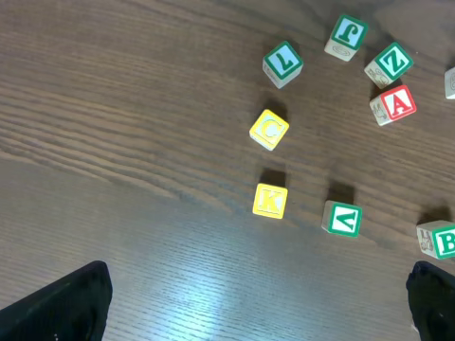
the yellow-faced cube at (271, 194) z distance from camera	30.2 cm.
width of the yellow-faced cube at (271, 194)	2.9 cm.
